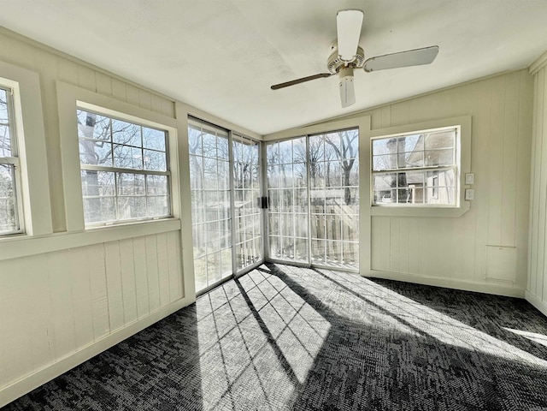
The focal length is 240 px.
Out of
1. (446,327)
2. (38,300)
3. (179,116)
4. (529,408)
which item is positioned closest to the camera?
(529,408)

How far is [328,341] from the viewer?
7.06 feet

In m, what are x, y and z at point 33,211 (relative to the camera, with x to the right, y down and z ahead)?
(-1.68, 0.04, 1.71)

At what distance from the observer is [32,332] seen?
173cm

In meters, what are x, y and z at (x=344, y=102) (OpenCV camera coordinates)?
(0.62, -0.91, 2.15)

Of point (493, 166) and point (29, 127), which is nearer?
point (29, 127)

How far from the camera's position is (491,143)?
2.98 metres

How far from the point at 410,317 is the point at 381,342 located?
644 millimetres

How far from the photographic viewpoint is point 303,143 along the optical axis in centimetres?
418

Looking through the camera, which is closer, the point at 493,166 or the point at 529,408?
the point at 529,408

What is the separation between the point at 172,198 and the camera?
2834mm

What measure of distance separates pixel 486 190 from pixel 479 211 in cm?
28

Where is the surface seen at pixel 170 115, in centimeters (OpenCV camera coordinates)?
(-116, -102, 273)

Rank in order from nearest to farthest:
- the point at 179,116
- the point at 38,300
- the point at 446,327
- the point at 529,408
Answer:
the point at 529,408 < the point at 38,300 < the point at 446,327 < the point at 179,116

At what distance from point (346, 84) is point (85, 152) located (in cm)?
226

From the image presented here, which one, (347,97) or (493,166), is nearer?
(347,97)

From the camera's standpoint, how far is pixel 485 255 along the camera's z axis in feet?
10.1

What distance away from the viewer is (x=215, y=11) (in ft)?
4.90

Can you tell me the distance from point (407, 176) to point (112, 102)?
3643 mm

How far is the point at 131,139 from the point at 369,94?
2.79m

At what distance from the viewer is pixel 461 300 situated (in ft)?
9.53

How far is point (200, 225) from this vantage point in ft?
10.6

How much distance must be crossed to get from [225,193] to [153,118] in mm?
1452
